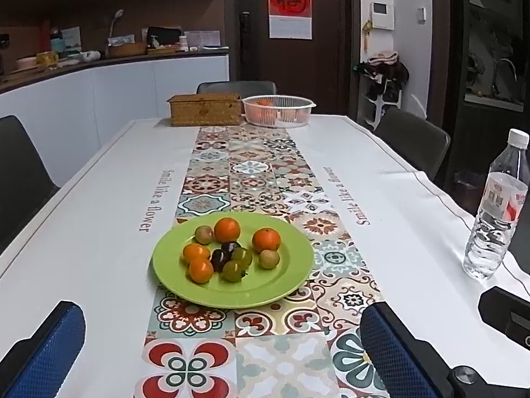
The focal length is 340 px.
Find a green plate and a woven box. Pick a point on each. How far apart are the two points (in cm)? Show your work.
Green plate: pixel (260, 287), depth ≈ 40.8 cm
Woven box: pixel (191, 109), depth ≈ 114.8 cm
Difference in the image plane ≈ 47.3 cm
Depth difference = 114.8 − 40.8 = 74.0 cm
Total distance = √(difference in the image plane² + depth difference²) = √(47.3² + 74.0²) = 87.8 cm
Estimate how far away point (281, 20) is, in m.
2.212
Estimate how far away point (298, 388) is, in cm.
28.4
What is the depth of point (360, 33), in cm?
206.7
